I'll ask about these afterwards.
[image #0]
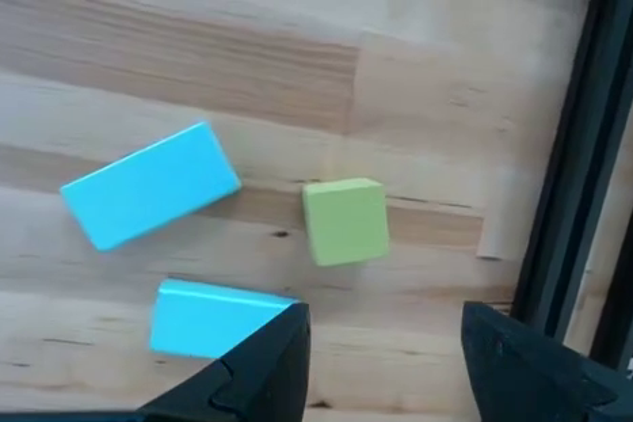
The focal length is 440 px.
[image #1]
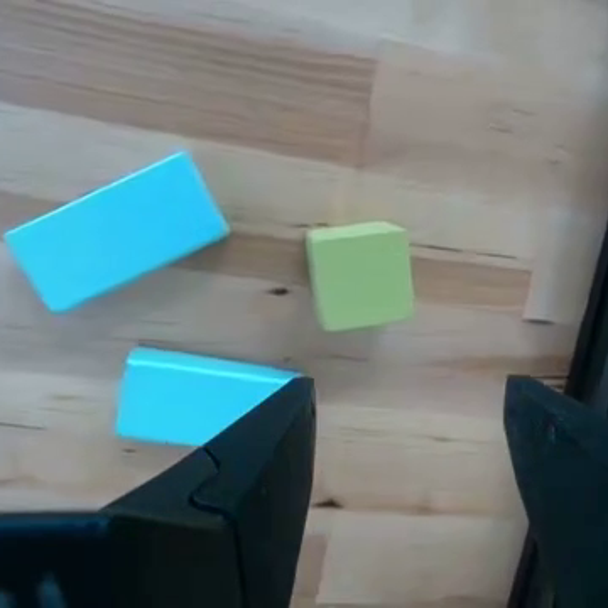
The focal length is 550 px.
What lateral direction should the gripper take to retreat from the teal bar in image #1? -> right
